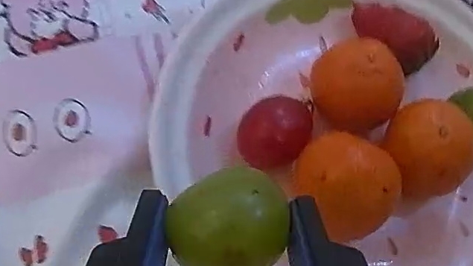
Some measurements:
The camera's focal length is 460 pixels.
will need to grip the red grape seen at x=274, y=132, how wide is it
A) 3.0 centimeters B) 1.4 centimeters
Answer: A) 3.0 centimeters
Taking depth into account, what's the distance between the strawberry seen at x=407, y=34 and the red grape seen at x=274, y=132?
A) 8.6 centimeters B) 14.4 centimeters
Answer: A) 8.6 centimeters
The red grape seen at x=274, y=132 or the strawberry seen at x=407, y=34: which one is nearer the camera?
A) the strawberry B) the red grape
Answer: B) the red grape
